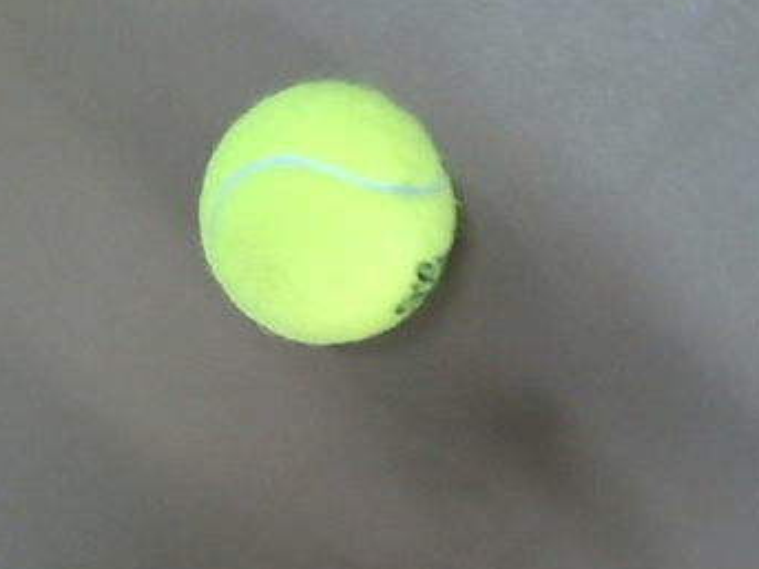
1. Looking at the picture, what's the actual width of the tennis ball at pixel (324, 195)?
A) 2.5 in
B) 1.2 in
A
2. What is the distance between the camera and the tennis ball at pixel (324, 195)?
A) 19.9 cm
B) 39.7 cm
A
